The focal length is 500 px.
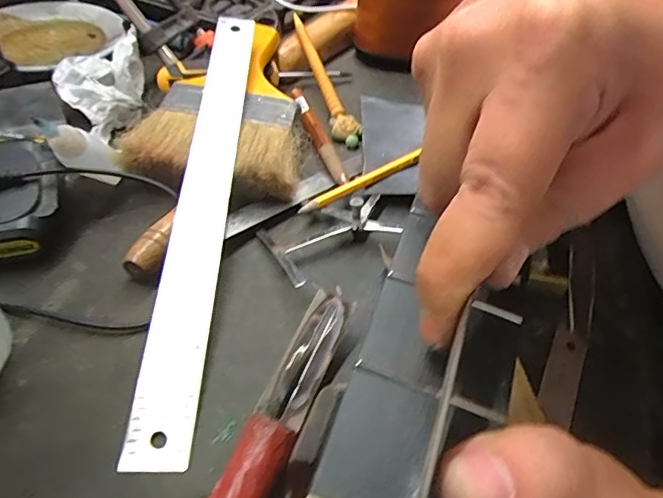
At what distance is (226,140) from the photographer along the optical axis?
0.34 meters

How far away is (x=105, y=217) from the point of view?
1.059 feet

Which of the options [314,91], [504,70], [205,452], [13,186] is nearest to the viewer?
[504,70]

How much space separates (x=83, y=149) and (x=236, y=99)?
10.8cm

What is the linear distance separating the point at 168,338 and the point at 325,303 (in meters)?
0.08

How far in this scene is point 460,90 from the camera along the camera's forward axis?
137 millimetres

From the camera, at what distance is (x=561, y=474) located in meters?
0.12

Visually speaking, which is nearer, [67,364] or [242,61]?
[67,364]

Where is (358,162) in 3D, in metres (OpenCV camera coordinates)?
(0.021, -0.067, 0.380)

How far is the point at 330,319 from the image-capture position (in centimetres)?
26.2

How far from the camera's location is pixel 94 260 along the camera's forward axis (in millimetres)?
301

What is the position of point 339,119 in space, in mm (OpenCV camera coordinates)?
(7, -105, 399)

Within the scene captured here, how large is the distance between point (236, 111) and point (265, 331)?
0.16 meters

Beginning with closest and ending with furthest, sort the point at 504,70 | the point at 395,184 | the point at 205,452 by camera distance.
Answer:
the point at 504,70
the point at 205,452
the point at 395,184

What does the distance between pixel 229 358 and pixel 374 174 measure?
16.3 centimetres

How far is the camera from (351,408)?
0.13 metres

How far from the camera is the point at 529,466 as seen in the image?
117 millimetres

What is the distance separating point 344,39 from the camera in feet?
1.62

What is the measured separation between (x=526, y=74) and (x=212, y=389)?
20.3cm

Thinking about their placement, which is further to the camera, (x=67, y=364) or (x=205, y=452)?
(x=67, y=364)

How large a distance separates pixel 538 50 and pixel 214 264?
0.21m

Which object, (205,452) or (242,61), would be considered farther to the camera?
(242,61)

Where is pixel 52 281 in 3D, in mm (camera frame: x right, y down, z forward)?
(-159, 18, 289)
